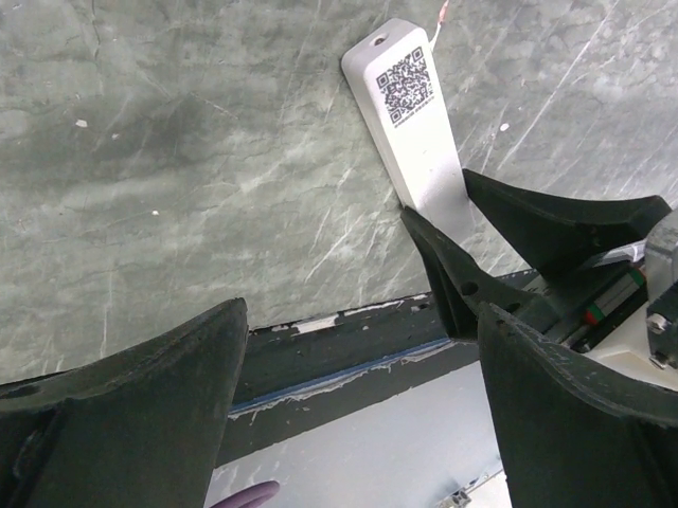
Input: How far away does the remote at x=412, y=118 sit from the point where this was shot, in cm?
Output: about 21.4 cm
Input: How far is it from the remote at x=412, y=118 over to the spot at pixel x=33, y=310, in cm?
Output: about 18.1 cm
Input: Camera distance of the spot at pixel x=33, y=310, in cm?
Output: about 19.4 cm
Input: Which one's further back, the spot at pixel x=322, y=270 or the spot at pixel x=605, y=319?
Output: the spot at pixel x=322, y=270
